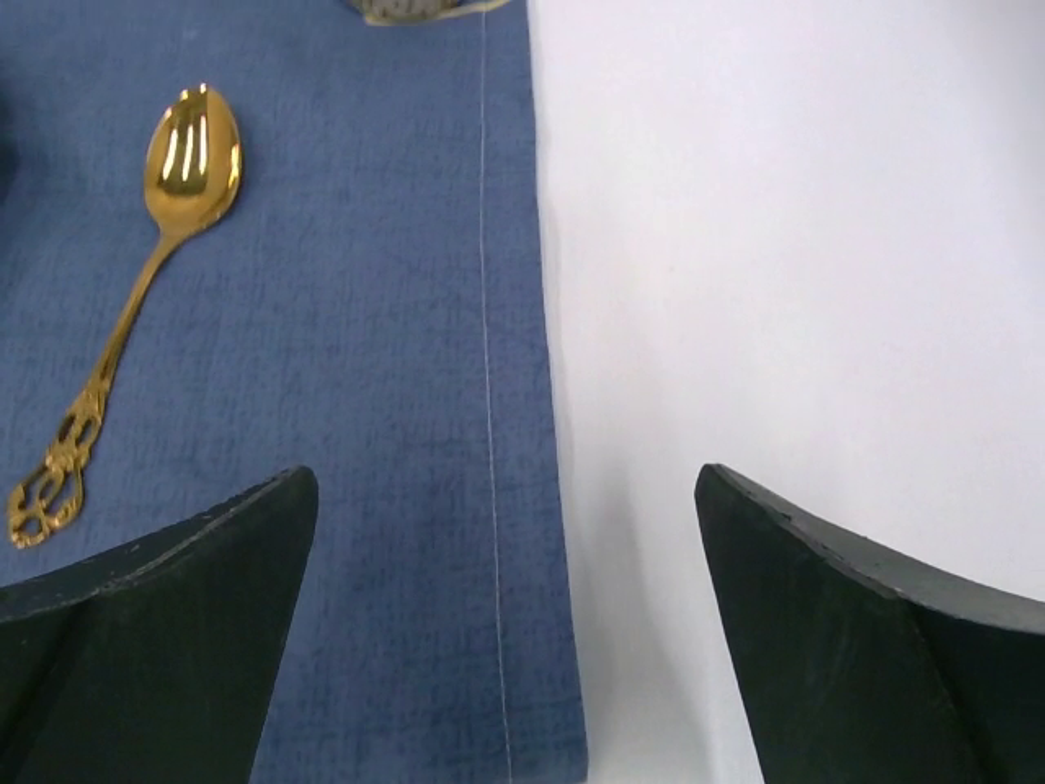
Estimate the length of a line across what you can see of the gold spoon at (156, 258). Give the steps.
Physical span ~ 15.7 cm
Edge pixels: (46, 538), (221, 97)
Span in the image = sqrt((221 - 46)**2 + (538 - 97)**2) = 474 px
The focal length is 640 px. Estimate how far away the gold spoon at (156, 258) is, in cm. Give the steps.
Distance from the camera = focal length * physical span / span in the image = 640 * 15.7 / 474 = 21.2 cm
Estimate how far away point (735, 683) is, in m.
0.175
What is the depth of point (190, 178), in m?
0.221
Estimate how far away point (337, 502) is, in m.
0.189
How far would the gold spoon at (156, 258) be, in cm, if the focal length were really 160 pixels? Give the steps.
Distance from the camera = focal length * physical span / span in the image = 160 * 15.7 / 474 = 5.3 cm
